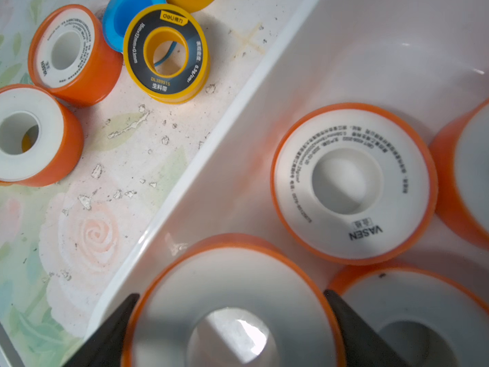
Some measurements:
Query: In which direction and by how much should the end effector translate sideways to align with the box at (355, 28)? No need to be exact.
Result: Right 70 mm
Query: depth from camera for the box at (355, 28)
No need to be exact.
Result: 125 mm
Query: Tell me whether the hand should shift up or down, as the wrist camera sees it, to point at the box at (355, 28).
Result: Up
